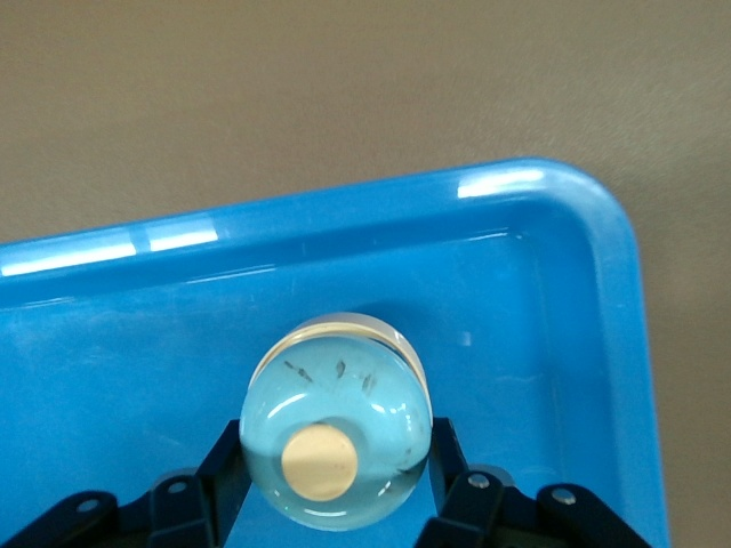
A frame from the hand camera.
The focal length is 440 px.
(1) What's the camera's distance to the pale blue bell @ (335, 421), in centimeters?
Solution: 11.8cm.
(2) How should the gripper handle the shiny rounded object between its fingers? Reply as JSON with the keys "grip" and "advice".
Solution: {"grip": "gentle, from both sides", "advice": "Keep the fingers centred on the rounded sides, because the smooth surface could slip."}
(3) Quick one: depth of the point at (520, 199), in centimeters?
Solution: 14.2cm.
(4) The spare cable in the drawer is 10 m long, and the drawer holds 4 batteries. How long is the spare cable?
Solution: 10 m
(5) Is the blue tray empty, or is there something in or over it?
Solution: Something is in or over it
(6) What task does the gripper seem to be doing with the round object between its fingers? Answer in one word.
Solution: Grasping
